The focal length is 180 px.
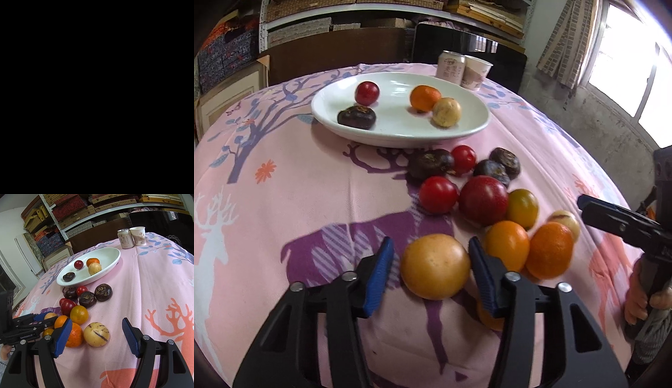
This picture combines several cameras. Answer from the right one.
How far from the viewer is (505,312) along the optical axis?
62 millimetres

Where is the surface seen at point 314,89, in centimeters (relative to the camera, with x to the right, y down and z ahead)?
(-24.6, -23.0, 28.6)

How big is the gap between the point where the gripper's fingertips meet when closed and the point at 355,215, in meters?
0.06

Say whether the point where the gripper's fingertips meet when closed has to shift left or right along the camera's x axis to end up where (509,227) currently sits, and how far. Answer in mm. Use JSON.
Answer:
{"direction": "right", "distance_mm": 55}

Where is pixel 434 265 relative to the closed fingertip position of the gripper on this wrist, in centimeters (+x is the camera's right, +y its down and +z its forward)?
(0.2, 0.4, -3.3)

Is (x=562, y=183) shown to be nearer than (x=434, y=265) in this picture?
No

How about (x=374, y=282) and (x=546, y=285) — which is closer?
(x=374, y=282)

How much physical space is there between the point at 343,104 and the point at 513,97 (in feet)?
1.37

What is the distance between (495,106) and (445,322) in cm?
38.9

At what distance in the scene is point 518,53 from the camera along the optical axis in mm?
1004

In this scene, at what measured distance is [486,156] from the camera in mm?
222

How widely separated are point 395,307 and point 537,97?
1.75 metres

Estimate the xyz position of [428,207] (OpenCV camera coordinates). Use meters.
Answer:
(-0.001, 0.008, 0.141)

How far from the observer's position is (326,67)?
2.370ft

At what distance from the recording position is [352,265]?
0.11 metres

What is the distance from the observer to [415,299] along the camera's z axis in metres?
0.11

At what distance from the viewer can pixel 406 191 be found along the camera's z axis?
161mm

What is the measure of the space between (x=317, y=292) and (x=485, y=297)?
0.08m

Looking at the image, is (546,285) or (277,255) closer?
(277,255)

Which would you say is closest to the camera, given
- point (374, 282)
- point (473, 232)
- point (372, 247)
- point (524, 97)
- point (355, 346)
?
point (355, 346)

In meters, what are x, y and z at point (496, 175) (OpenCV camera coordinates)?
(0.064, -0.022, 0.171)

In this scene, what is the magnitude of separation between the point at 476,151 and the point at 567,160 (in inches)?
7.67

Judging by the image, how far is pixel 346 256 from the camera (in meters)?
0.12

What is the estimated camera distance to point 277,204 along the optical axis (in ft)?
0.41

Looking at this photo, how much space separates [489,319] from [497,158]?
0.524 feet

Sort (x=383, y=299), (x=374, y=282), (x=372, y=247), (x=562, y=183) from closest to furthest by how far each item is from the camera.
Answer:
(x=374, y=282) → (x=383, y=299) → (x=372, y=247) → (x=562, y=183)

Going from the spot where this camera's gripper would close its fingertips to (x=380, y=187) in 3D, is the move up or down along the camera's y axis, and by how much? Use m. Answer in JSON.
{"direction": "up", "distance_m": 0.043}
